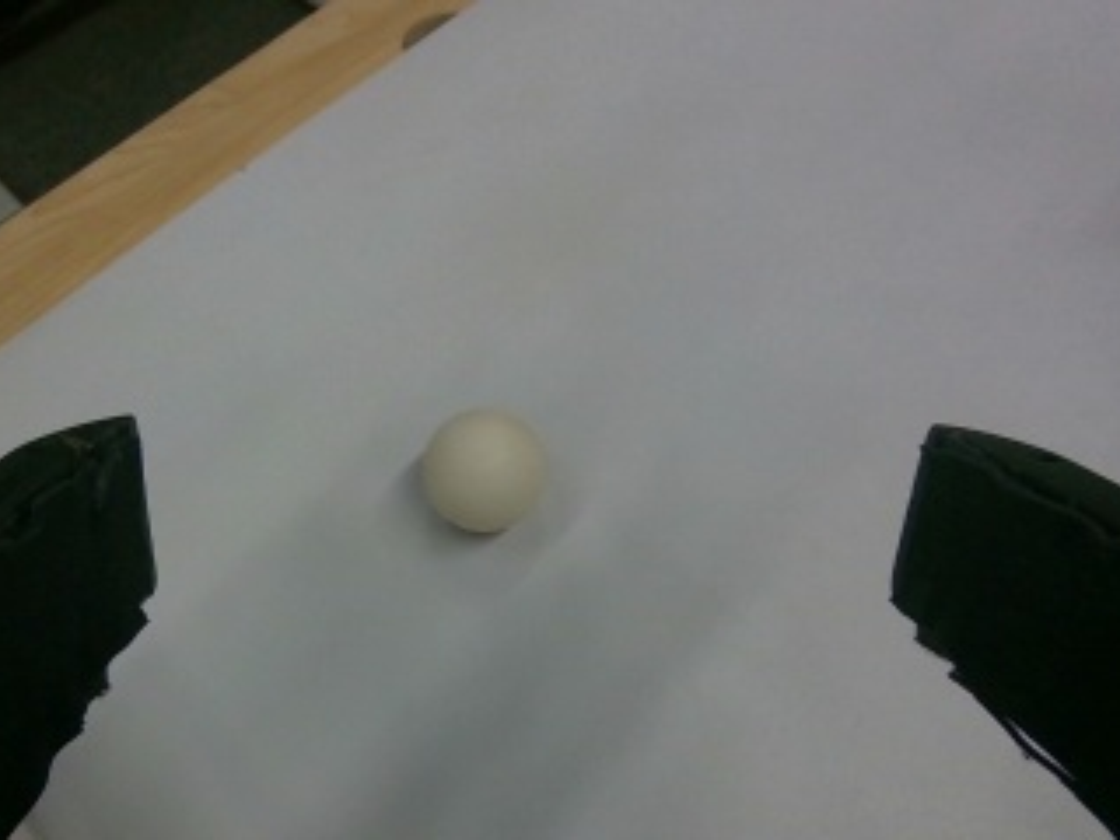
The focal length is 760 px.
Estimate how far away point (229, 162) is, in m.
0.398
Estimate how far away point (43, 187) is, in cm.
136.5
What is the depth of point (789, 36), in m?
0.370
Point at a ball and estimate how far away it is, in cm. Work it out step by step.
Pixel: (484, 453)
Edge pixels: (421, 472), (544, 472)
Span in the image = 544 - 421 = 123 px
Real span ≈ 3.9 cm
Depth = focal length * real span / span in the image = 760 * 3.9 / 123 = 24.1 cm
